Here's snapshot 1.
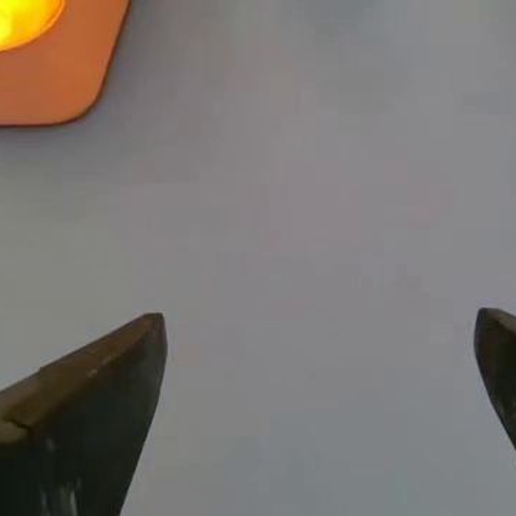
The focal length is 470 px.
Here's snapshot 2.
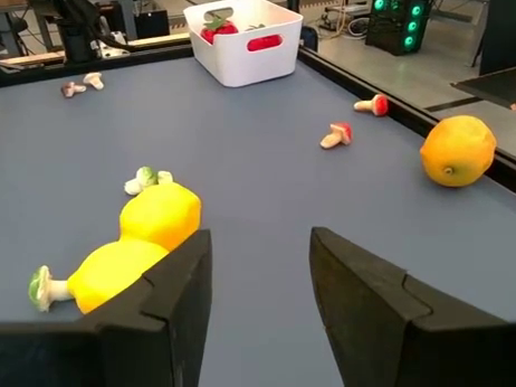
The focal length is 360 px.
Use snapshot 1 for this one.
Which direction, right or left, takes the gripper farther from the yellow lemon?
right
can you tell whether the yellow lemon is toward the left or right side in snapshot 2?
right
